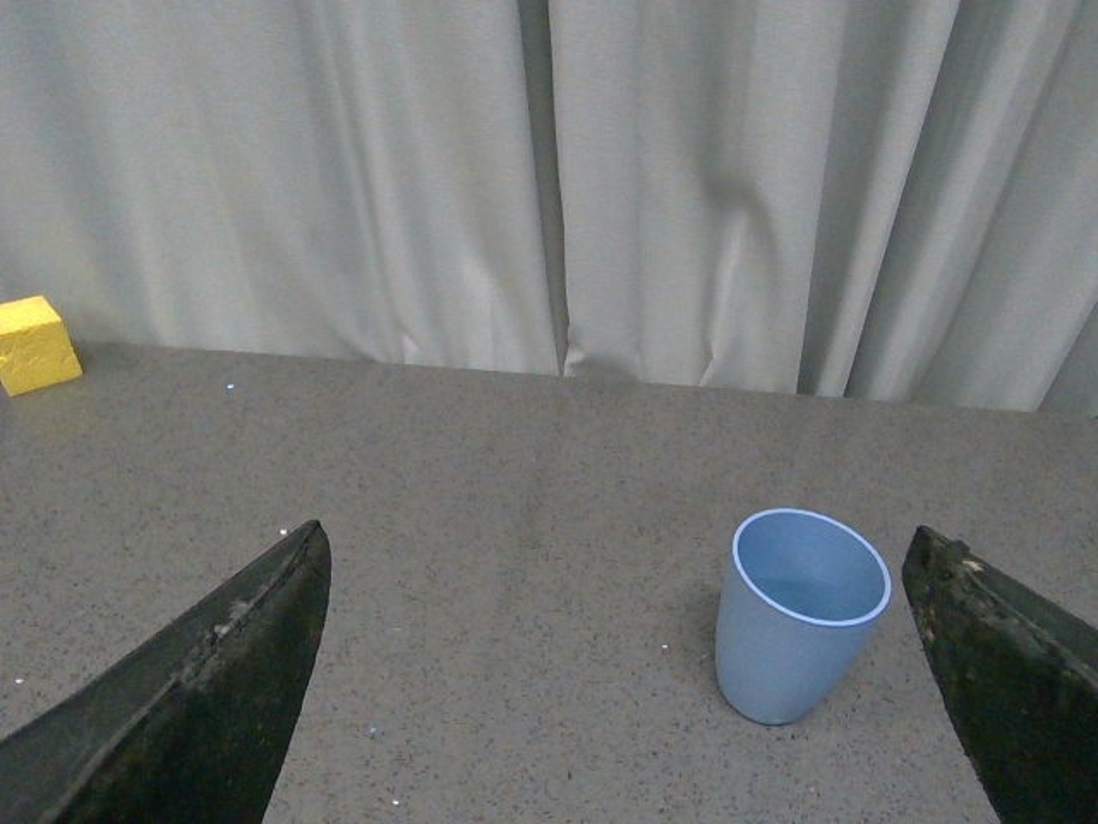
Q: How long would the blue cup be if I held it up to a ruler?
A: 11.7 centimeters.
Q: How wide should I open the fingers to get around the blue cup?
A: 7.3 centimeters.
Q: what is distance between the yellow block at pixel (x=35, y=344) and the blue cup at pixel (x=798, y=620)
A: 65.8 centimeters.
